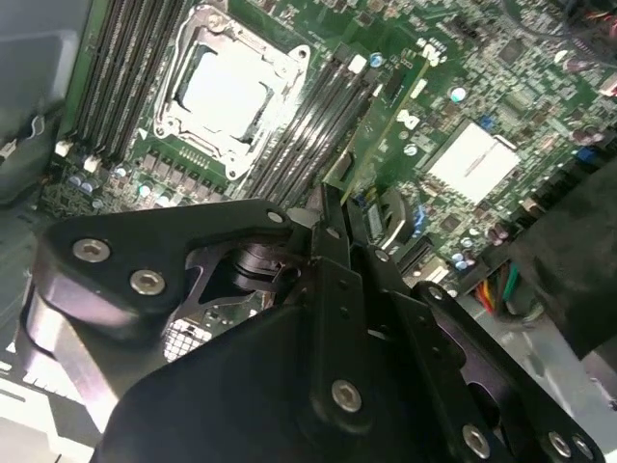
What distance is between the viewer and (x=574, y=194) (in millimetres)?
234

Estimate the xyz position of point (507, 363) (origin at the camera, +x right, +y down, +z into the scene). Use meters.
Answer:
(0.053, 0.035, 0.099)

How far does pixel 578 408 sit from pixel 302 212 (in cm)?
18.6

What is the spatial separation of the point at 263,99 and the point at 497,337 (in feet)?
0.74

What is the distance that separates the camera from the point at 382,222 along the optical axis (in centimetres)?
22.5

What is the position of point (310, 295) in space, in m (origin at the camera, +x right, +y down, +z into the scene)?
(0.001, 0.015, 0.089)

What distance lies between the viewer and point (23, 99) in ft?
0.72

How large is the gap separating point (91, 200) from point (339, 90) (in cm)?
20.6

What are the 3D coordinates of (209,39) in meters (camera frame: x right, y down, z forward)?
(-0.057, -0.111, 0.222)

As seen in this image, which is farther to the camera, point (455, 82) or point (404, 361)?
point (455, 82)

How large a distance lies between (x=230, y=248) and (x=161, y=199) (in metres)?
0.20

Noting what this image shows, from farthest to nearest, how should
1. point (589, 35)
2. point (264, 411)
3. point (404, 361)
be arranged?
point (589, 35)
point (404, 361)
point (264, 411)

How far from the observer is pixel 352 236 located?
0.14 m

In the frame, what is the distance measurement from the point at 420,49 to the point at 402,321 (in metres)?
0.19

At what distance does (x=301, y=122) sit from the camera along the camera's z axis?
249mm

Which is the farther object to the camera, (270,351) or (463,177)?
(463,177)

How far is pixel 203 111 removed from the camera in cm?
24.4

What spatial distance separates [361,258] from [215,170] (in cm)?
17.2

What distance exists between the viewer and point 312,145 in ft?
0.84

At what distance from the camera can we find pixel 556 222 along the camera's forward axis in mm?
235

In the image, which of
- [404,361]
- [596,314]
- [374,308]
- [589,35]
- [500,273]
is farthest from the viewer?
[500,273]

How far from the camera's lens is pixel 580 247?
0.21 meters

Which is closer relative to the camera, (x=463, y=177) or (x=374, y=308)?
(x=374, y=308)
